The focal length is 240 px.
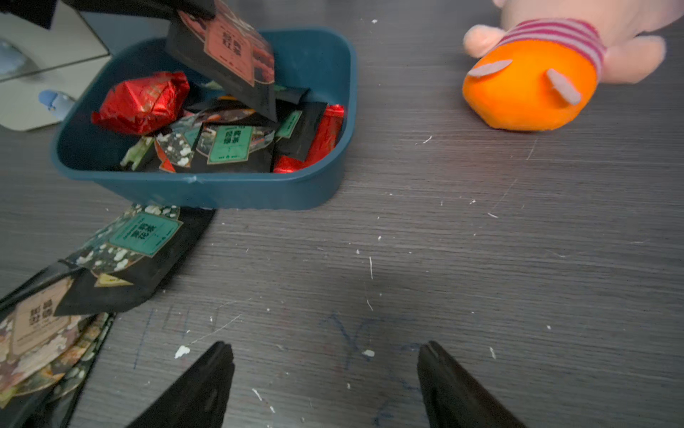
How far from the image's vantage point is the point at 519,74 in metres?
0.187

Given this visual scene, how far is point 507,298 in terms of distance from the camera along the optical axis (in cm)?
16.8

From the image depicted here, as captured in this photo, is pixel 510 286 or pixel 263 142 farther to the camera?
pixel 263 142

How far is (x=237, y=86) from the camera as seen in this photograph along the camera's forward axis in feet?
0.579

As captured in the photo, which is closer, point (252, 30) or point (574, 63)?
point (574, 63)

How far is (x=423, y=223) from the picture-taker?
0.198 meters

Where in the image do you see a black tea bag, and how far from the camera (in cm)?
[229,52], 17.9 cm

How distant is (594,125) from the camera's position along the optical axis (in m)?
0.221

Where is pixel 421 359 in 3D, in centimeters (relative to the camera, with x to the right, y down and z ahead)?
(3.4, 5.1, 9.1)

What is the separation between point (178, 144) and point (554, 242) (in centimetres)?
32.3

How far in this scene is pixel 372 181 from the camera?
22.1 centimetres

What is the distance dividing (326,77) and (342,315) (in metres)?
0.216

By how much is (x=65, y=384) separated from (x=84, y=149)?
169 millimetres

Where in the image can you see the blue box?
[207, 185]

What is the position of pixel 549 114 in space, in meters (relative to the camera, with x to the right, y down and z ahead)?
(0.174, -0.075, 0.190)

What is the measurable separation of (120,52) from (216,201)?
0.181m

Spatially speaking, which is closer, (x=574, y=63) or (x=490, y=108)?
(x=574, y=63)

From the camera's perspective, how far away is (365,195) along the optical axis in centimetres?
21.5

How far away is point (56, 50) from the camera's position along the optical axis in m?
0.242
